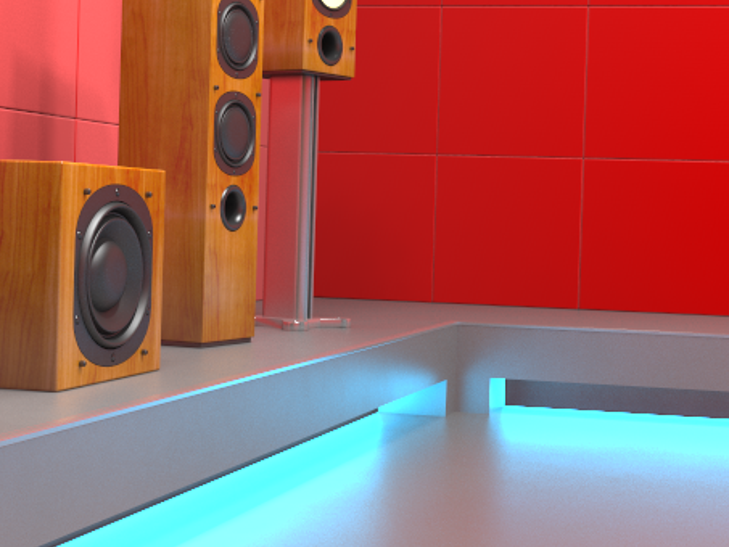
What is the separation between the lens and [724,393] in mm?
3944

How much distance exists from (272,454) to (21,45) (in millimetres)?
1077

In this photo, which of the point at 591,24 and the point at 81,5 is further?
the point at 591,24

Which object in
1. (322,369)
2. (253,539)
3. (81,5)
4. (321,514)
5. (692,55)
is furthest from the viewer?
(692,55)

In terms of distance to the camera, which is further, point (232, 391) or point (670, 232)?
point (670, 232)

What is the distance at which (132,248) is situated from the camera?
2.51 metres

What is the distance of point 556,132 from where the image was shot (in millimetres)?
4672

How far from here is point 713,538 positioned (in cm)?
244

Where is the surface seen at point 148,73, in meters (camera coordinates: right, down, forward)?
(-0.46, -0.43, 3.09)

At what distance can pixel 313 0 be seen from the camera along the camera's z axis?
3.54m

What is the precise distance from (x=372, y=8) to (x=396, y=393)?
1.85 metres

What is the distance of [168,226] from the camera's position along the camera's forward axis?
10.1ft

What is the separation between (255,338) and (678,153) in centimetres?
185

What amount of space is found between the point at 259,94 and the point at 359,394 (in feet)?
2.29

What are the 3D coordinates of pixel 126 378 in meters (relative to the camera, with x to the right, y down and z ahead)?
(-0.40, 0.18, 2.48)

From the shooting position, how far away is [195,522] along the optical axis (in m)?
2.53

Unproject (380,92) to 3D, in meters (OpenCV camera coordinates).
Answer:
(0.06, -0.62, 4.86)

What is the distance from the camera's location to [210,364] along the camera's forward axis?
2744 millimetres

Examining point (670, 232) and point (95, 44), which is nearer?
point (95, 44)

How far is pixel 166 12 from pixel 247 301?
648 mm

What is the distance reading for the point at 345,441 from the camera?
135 inches

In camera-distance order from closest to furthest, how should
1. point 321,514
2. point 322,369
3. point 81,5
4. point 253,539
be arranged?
point 253,539 < point 321,514 < point 322,369 < point 81,5

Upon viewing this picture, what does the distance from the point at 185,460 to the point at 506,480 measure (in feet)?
2.86
